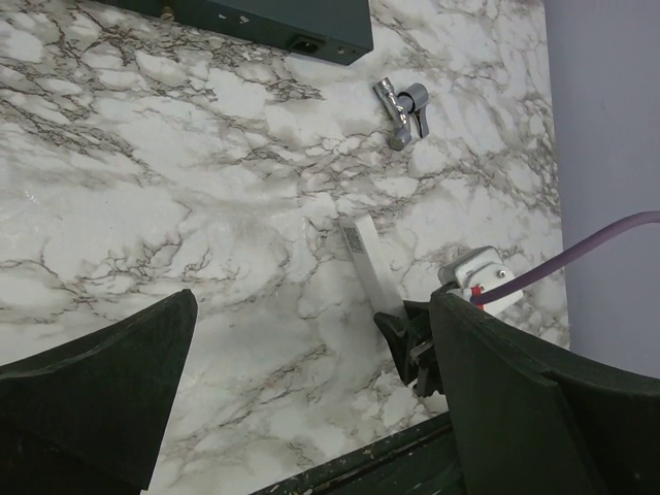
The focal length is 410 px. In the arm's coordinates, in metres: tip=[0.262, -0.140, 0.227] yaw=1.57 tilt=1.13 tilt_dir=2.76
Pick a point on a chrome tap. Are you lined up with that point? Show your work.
Chrome tap: at (410, 102)
Spot straight below the gripper: (158, 302)
Error right in the picture ≈ 0.266 m
Error up in the picture ≈ 0.234 m
Picture right, in the arm's axes = (cos(yaw), sin(yaw)) = (cos(1.57), sin(1.57)) = (0.001, 1.000)
Picture up, in the arm's axes = (-sin(yaw), cos(yaw)) = (-1.000, 0.001)
Move = error right × picture right + error up × picture up = 0.266 × (0.001, 1.000) + 0.234 × (-1.000, 0.001) = (-0.234, 0.266) m
New position = tip + move = (0.262, -0.140) + (-0.234, 0.266) = (0.028, 0.126) m
Distance to move = √((-0.234)² + 0.266²) = 0.354 m
Lined up (within 0.02 m)? 0.354 ≥ 0.02, so no
